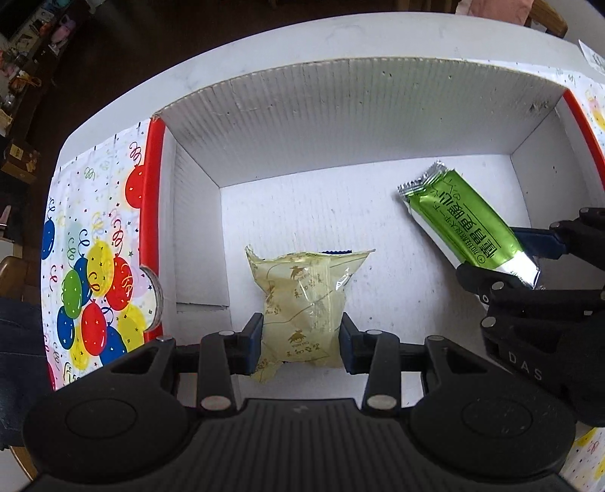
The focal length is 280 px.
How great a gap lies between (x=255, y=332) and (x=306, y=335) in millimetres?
24

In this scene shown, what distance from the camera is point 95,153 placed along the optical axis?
0.883ft

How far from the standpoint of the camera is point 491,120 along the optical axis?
159mm

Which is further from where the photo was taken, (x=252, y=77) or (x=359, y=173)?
(x=359, y=173)

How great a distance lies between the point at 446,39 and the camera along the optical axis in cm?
24.1

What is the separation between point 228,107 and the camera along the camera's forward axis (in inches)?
5.63

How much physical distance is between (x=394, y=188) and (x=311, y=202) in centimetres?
6.7

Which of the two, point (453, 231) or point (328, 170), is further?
point (328, 170)

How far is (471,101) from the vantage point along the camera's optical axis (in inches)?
5.62

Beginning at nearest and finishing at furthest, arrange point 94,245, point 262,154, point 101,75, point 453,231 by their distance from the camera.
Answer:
point 453,231 → point 262,154 → point 94,245 → point 101,75

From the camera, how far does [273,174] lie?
0.222 metres

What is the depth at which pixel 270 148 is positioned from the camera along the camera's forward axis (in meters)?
0.188

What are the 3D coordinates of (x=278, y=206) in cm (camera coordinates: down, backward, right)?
(-3.6, -22.2, -1.6)

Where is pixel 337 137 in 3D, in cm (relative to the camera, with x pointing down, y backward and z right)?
(-7.9, -18.3, 2.6)

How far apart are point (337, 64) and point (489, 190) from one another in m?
0.172

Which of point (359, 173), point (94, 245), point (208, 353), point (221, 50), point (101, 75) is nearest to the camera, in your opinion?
point (208, 353)

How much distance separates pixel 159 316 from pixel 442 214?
0.592 feet

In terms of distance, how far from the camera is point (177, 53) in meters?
1.268

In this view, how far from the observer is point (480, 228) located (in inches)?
6.31

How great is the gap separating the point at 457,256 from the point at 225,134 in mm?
171

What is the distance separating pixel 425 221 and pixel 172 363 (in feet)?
0.576

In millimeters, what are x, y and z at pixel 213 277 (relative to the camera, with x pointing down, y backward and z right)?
(17, -190, -60)

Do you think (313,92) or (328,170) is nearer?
(313,92)
